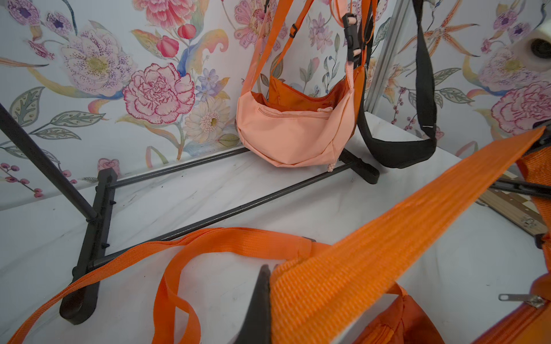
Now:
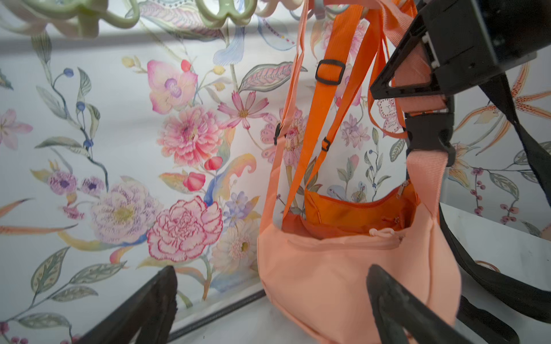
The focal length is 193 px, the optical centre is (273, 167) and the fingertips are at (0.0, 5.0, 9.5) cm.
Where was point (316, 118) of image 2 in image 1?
[284, 2]
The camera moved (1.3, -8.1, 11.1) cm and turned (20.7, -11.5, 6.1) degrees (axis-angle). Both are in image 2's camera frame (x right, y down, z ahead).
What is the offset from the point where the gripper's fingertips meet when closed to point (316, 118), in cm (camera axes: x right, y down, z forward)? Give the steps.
Match in image 1: (284, 2)
Lens distortion: small, but non-square pixels can throw off triangulation
Depth by eye ≈ 30.7 cm
Right of the camera ≈ 6.8 cm
Down from the camera ≈ -7.4 cm
Offset = (right, down, depth) - fingertips = (6.8, -7.4, 30.7) - (0.0, 5.0, 9.5) = (6.8, -12.4, 21.2) cm
Between the fingers? no
